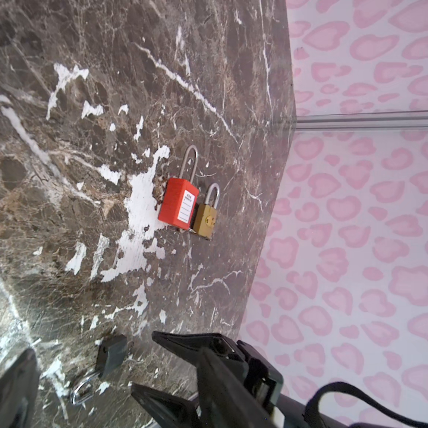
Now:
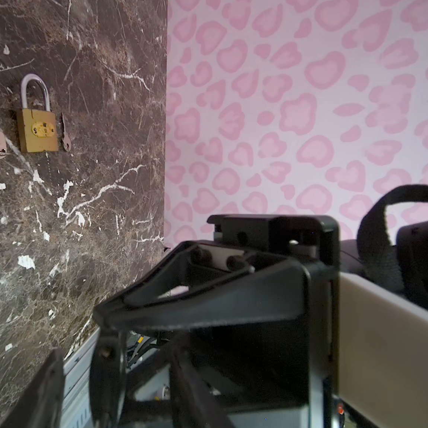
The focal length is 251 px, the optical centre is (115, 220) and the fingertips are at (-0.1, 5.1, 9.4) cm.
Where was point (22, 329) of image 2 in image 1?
[140, 374]
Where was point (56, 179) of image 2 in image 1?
[196, 259]
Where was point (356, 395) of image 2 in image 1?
out of view
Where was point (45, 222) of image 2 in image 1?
[181, 289]
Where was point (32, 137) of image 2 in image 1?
[203, 225]
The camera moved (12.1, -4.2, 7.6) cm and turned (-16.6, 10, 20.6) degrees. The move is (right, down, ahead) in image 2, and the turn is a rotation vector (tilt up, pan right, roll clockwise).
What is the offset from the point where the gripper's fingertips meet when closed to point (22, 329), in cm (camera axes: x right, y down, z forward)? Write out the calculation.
In image 1: (140, 374)
Lens distortion: small
With the camera's turn undone = (140, 374) rotated by (16.6, -10, -20.6) degrees = (130, 278)
Disparity in x = 130 − 22 = 108 px
Pixels from centre = 130 − 115 = 15 px
Depth = (focal length × move right − pixels from centre × move ahead) ÷ disparity = (251 × 12.1 − 15 × 7.6) ÷ 108 = (3037.1 − 114) ÷ 108 = 2923.1 ÷ 108 = 27.1 cm
Right of the camera ≈ -10.0 cm
Down from the camera ≈ 11.0 cm
Offset = (right, down, depth) − fingertips = (-10.0, 11.0, 27.1) − (-0.1, 5.1, 9.4) = (-9.9, 5.9, 17.7) cm
Between the fingers? no
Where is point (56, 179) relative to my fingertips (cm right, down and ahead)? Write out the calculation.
In image 1: (196, 259)
Lens distortion: small
With the camera's turn undone = (196, 259) rotated by (16.6, -10, -20.6) degrees = (146, 165)
Disparity in x = 146 − 56 = 90 px
Pixels from centre = 146 − 115 = 31 px
Depth = (focal length × move right − pixels from centre × move ahead) ÷ disparity = (251 × 12.1 − 31 × 7.6) ÷ 90 = (3037.1 − 235.6) ÷ 90 = 2801.5 ÷ 90 = 31.1 cm
Right of the camera ≈ -7.3 cm
Down from the camera ≈ -4.7 cm
Offset = (right, down, depth) − fingertips = (-7.3, -4.7, 31.1) − (-0.1, 5.1, 9.4) = (-7.2, -9.8, 21.7) cm
Between the fingers? no
